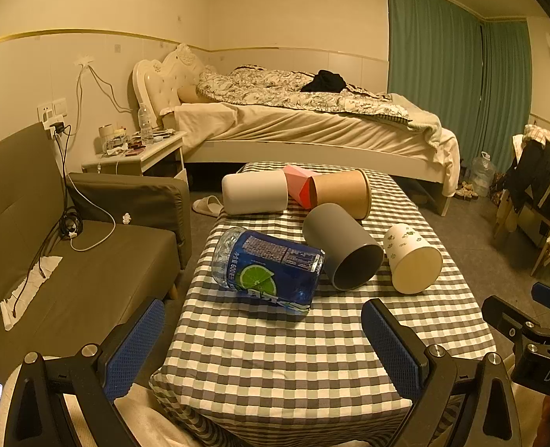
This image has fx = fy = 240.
> What is the distance between the camera and point 309,400? (Unit: millimetres)
Depth: 163 millimetres.
> What is the distance between the camera and point 260,285? (Unit: millimetres)
Depth: 226 millimetres.
> What is the distance between the camera and point 130,339? (Unit: millimetres)
Depth: 70 millimetres.
